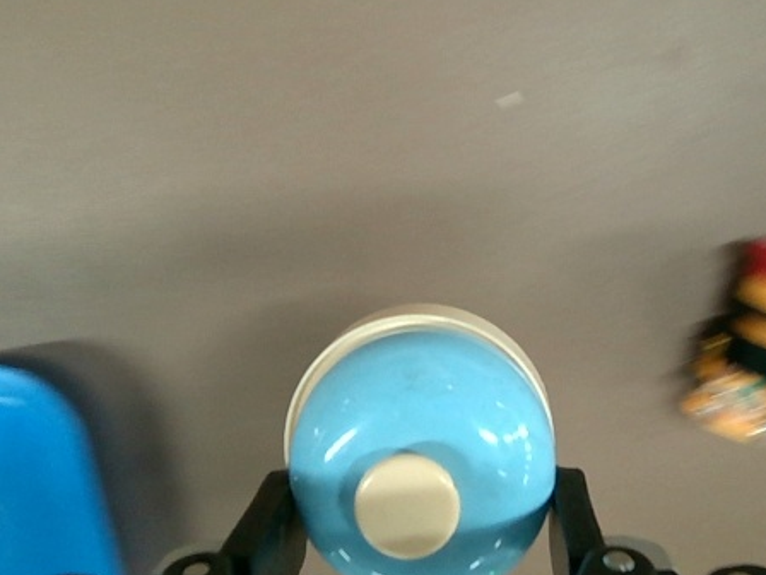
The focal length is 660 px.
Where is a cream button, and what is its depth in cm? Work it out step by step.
Position in the image: (407, 503)
Opposite edges: (406, 454), (406, 560)
Size in pixels = 560 - 454 = 106 px
Physical size ≈ 2.1 cm
Distance = focal length · physical size / size in pixels = 660 · 2.1 / 106 = 13.1 cm
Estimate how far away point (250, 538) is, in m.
0.12
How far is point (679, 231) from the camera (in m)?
0.28
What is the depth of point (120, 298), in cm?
28.0
